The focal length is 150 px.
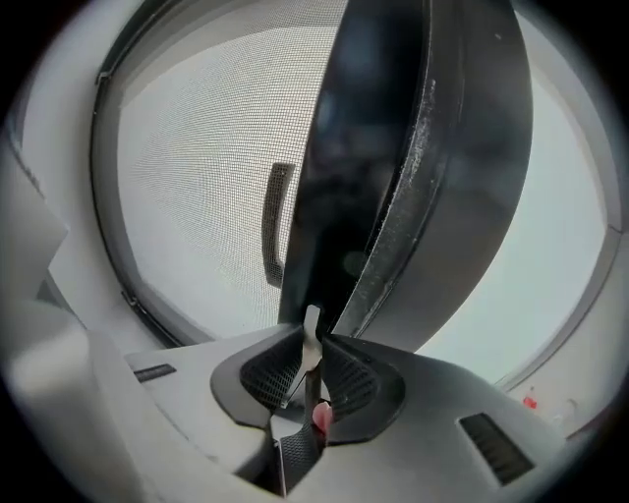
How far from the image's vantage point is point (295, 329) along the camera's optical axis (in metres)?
0.094

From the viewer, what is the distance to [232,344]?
0.205 ft

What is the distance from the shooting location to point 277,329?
0.293 feet

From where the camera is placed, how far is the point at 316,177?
0.074m

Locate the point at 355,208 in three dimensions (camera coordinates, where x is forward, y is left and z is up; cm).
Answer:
(7.8, -2.2, 2.2)

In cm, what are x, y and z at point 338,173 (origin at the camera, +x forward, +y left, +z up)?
(7.1, -1.2, 3.9)

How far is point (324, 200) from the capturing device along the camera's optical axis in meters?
0.079

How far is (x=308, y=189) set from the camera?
78mm

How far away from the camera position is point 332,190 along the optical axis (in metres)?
0.076

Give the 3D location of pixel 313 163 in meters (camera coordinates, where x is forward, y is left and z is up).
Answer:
(0.071, 0.001, 0.044)

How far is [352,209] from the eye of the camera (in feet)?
0.258

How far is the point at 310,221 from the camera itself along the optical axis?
0.086 metres
